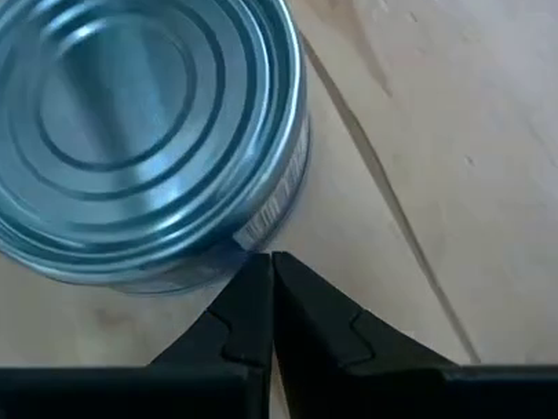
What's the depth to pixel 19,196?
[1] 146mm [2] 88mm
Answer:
2
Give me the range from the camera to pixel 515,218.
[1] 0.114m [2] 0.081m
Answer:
1
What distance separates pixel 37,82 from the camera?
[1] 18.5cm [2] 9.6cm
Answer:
2
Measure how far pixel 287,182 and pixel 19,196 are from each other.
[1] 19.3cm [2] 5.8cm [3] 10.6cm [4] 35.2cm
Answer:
2
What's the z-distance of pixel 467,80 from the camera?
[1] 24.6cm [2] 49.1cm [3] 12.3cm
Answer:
3
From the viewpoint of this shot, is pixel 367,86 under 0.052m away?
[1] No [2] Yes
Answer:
1
